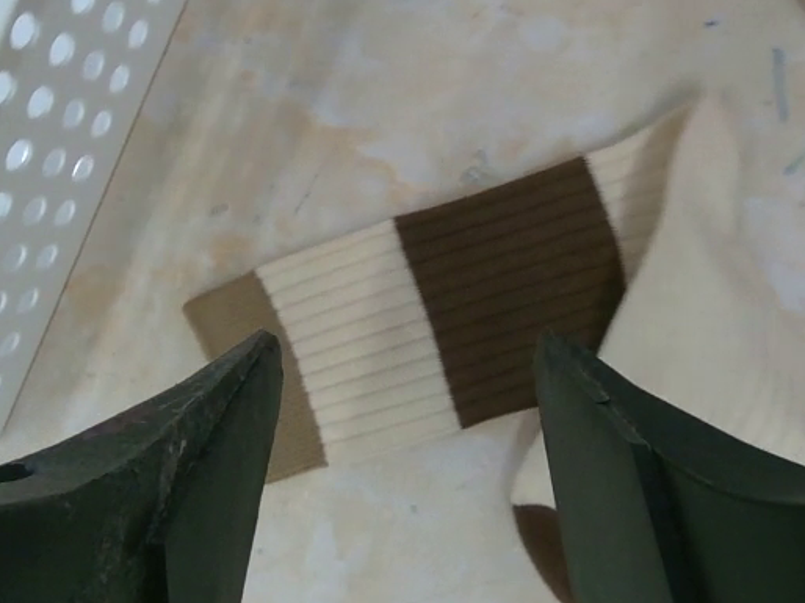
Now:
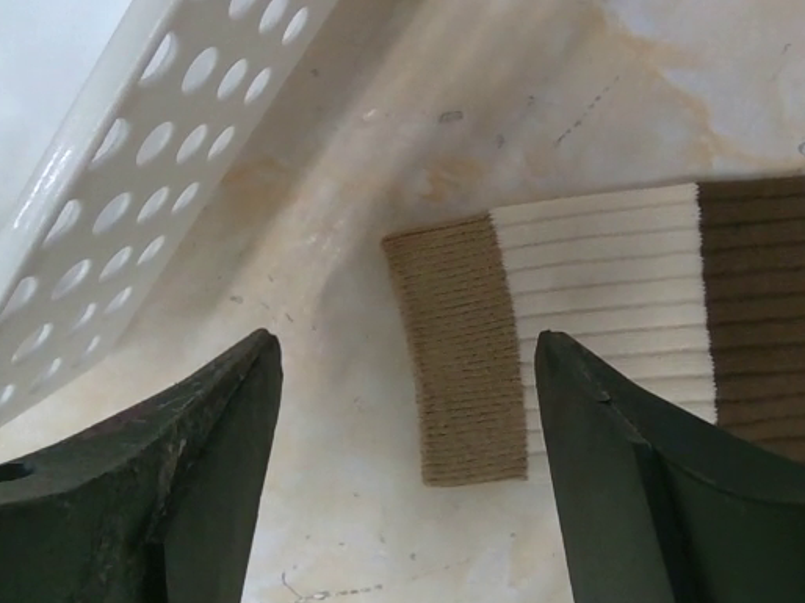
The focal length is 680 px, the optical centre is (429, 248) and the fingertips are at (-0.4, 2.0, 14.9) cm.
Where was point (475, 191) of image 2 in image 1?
[245, 258]
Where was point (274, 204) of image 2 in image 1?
[108, 298]
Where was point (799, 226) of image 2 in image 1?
[471, 232]
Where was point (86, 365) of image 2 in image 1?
out of view
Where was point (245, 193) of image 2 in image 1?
[84, 295]
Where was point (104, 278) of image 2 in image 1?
out of view
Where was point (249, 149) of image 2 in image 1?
[82, 261]
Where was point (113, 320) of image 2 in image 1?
out of view
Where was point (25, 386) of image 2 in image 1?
out of view
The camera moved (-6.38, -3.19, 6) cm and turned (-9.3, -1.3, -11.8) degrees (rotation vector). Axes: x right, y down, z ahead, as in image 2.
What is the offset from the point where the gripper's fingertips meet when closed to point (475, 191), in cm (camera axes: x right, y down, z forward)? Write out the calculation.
In image 1: (245, 258)
Lens distortion: small
With the camera's turn undone = (245, 258) rotated by (9.3, 1.3, 11.8) degrees = (272, 111)
Parallax in x = 272 - 475 = -203 px
Pixels from centre = 272 - 429 = -157 px
Depth = (focal length * move right - pixels from centre * move ahead) / parallax = (680 * (-6.38) - (-157) * 6) / (-203) = (-4338.4 - (-942)) / (-203) = -3396.4 / (-203) = 16.7 cm
Right of the camera = (x - centre x) * depth / focal length = (475 - 429) * 16.7 / 680 = 1.1 cm
Down from the camera = (y - centre y) * depth / focal length = (191 - 248) * 16.7 / 680 = -1.4 cm
Offset = (right, down, depth) - fingertips = (1.1, -1.4, 16.7) - (-0.4, 2.0, 14.9) = (1.5, -3.4, 1.8) cm
Between the fingers? no
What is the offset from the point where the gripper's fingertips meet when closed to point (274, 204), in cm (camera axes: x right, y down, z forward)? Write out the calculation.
In image 1: (108, 298)
Lens distortion: small
With the camera's turn undone = (108, 298) rotated by (9.3, 1.3, 11.8) degrees = (132, 123)
Parallax in x = 132 - 274 = -142 px
Pixels from centre = 132 - 429 = -297 px
Depth = (focal length * move right - pixels from centre * move ahead) / parallax = (680 * (-6.38) - (-297) * 6) / (-142) = (-4338.4 - (-1782)) / (-142) = -2556.4 / (-142) = 18.0 cm
Right of the camera = (x - centre x) * depth / focal length = (274 - 429) * 18.0 / 680 = -4.1 cm
Down from the camera = (y - centre y) * depth / focal length = (204 - 248) * 18.0 / 680 = -1.2 cm
Offset = (right, down, depth) - fingertips = (-4.1, -1.2, 18.0) - (-0.4, 2.0, 14.9) = (-3.7, -3.2, 3.1) cm
Between the fingers? no
